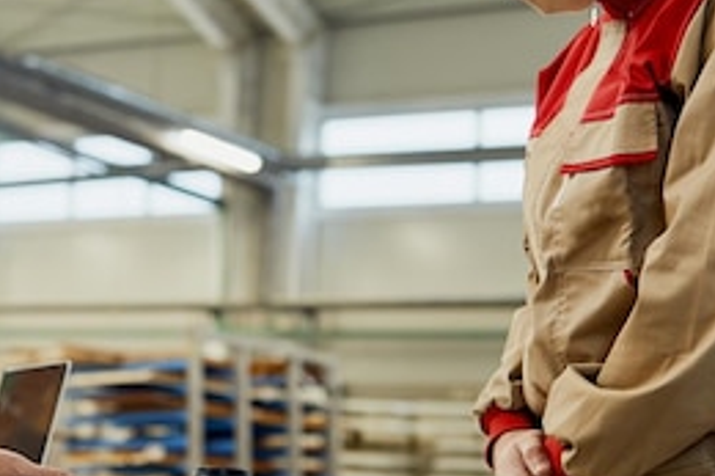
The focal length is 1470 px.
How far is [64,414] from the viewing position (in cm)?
1068

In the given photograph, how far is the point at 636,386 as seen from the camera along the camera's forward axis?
1681 mm

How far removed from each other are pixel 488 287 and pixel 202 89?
4171 mm

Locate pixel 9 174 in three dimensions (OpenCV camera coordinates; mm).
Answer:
(-4364, -795, 18076)

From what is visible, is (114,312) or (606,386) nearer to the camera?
(606,386)

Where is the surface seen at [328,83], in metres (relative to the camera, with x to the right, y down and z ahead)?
(-0.33, -1.71, 16.35)

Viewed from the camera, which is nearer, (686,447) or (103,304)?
(686,447)

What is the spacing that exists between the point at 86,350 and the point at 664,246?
9.23 m

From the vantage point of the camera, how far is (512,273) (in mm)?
15040

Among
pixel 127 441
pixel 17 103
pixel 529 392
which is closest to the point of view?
pixel 529 392

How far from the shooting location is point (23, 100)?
13156mm

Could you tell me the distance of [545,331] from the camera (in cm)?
190

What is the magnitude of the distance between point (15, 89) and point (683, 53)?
38.7 feet

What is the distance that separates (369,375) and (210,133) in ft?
10.2

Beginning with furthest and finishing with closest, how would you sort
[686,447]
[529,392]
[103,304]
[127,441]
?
[103,304]
[127,441]
[529,392]
[686,447]

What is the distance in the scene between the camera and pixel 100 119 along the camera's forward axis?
543 inches

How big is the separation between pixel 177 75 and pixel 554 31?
4.45 m

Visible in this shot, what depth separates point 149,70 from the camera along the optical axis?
1710cm

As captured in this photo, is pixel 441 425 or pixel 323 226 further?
pixel 323 226

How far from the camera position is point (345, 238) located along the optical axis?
16.2m

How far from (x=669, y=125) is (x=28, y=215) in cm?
1667

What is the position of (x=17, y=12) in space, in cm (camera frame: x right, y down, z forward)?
(-397, -265, 1686)

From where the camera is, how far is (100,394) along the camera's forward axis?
10207 mm
